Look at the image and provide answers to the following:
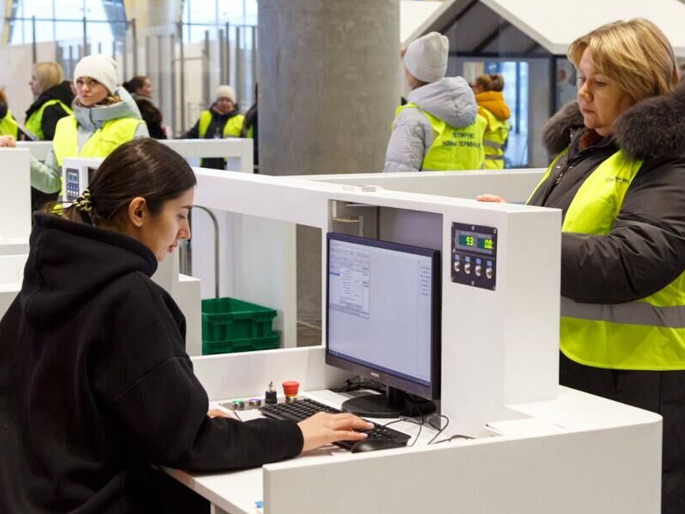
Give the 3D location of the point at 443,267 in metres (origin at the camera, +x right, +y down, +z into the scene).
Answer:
(0.19, 0.02, 2.43)

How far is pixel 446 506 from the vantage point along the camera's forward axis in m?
1.98

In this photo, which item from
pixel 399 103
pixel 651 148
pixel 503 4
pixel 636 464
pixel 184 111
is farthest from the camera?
pixel 184 111

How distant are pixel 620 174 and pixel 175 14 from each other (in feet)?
49.2

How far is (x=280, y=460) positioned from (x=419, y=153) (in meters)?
3.26

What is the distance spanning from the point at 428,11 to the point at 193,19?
495 cm

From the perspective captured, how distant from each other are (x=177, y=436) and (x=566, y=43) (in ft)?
27.4

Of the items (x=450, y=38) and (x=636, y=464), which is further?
(x=450, y=38)

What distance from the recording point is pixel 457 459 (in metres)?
1.97

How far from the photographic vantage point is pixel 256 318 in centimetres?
524

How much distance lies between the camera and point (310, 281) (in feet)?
24.1

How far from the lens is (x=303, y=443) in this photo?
2.35 m

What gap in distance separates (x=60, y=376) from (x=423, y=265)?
28.4 inches

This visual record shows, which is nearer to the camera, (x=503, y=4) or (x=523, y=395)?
(x=523, y=395)

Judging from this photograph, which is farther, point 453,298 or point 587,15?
point 587,15

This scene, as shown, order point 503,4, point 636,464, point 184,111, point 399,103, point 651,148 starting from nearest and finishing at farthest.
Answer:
1. point 636,464
2. point 651,148
3. point 399,103
4. point 503,4
5. point 184,111

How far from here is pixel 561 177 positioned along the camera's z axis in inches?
111

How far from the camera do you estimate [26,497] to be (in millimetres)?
2230

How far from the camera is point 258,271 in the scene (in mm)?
5485

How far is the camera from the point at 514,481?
203 cm

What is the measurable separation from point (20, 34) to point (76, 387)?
13.5 metres

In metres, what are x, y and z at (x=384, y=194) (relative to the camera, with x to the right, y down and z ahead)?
(0.09, -0.13, 2.68)

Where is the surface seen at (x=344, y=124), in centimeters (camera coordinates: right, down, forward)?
(1, -71, 692)
